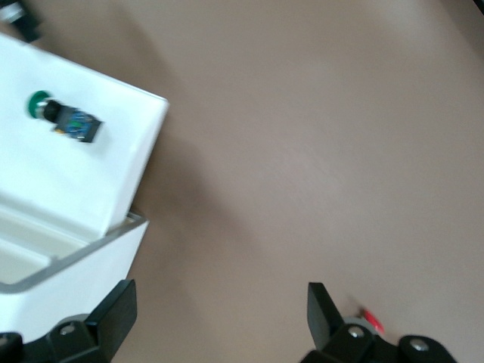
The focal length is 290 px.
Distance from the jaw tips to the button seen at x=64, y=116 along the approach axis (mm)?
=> 209
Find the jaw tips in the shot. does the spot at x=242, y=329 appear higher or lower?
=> lower
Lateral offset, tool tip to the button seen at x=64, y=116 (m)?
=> 0.207 to the left
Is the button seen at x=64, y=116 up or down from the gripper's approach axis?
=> up
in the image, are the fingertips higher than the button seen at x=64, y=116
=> no
